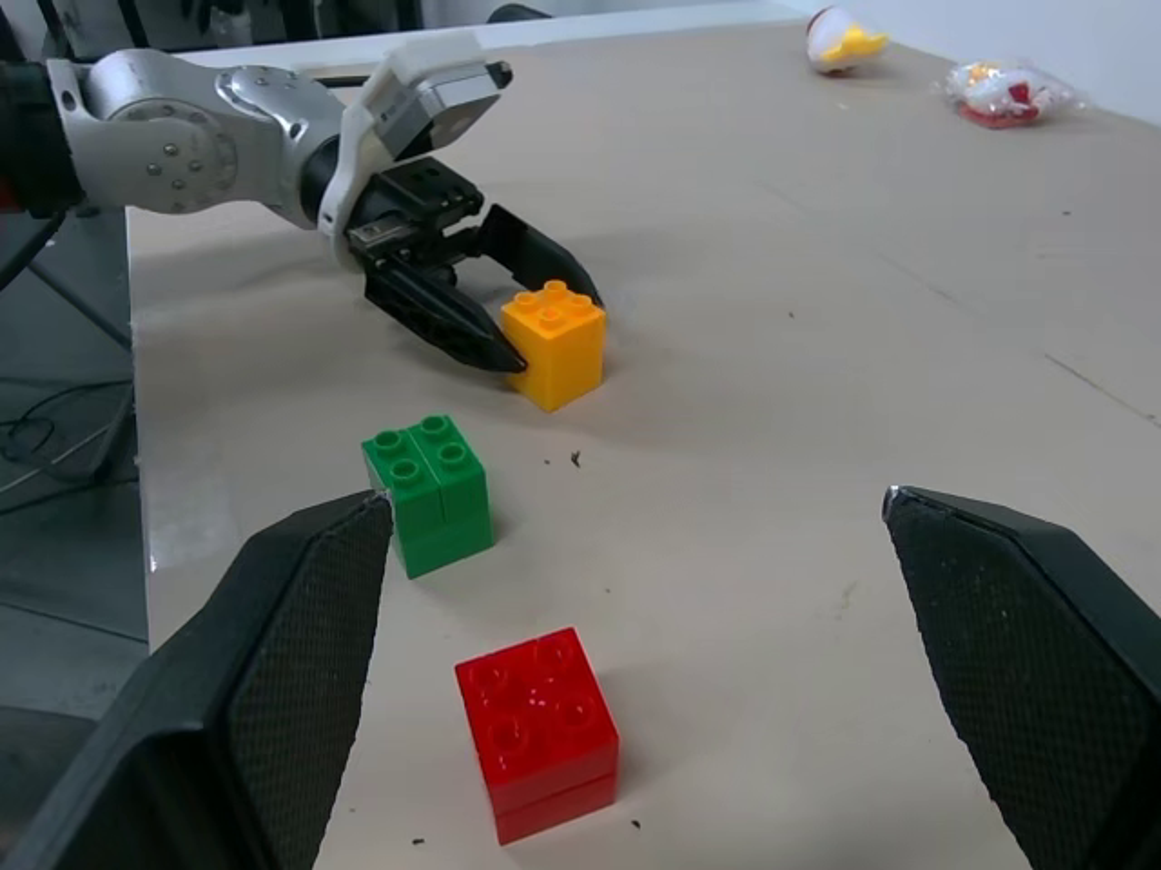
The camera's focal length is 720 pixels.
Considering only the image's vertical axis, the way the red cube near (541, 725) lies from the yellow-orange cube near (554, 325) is down.
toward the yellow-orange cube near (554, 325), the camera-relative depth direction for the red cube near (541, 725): farther
